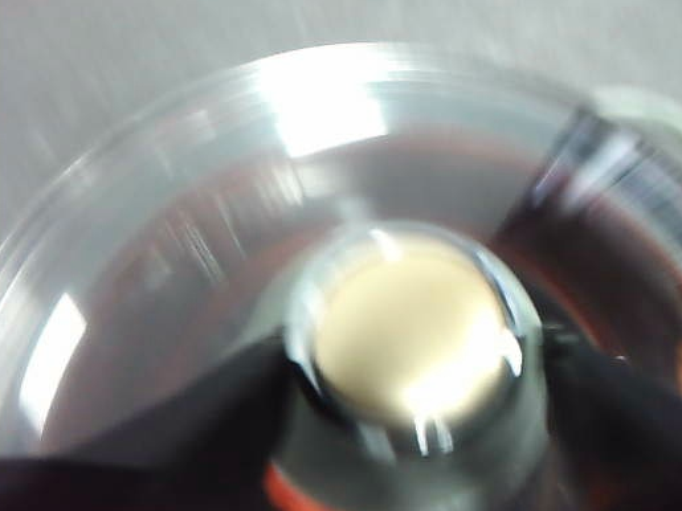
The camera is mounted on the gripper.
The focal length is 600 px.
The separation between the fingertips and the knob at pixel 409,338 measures 0.010 m.
